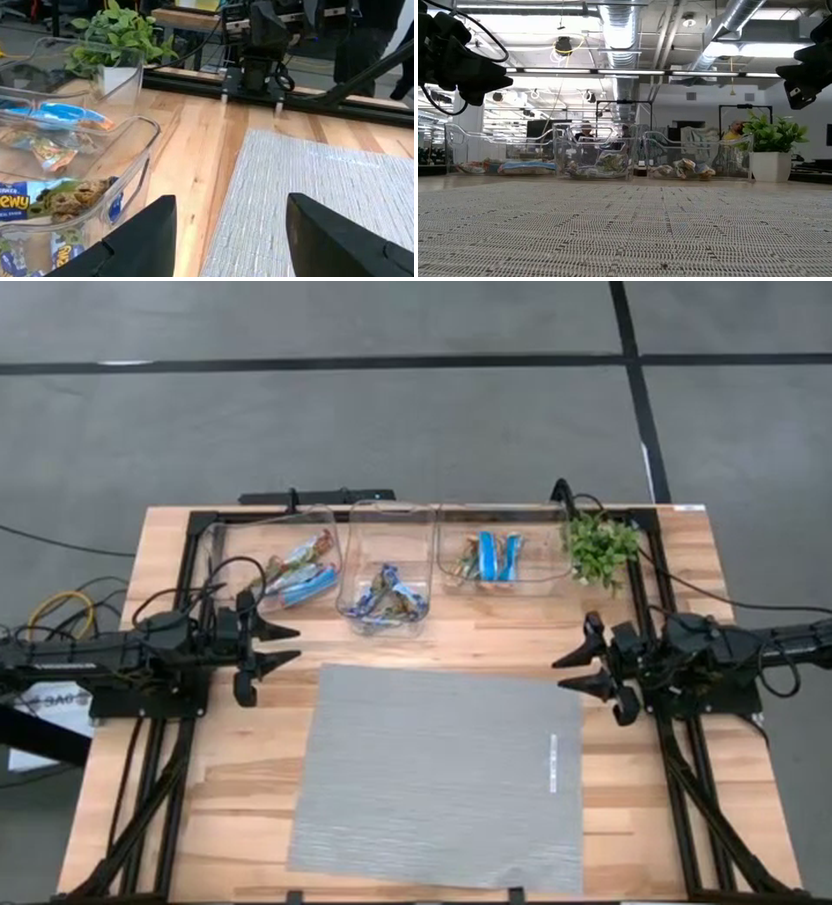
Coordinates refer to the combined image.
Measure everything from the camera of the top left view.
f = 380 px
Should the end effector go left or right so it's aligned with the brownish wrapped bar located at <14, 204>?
Left, as far as I can tell.

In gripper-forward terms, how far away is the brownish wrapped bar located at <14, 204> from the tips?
About 16.5 centimeters.

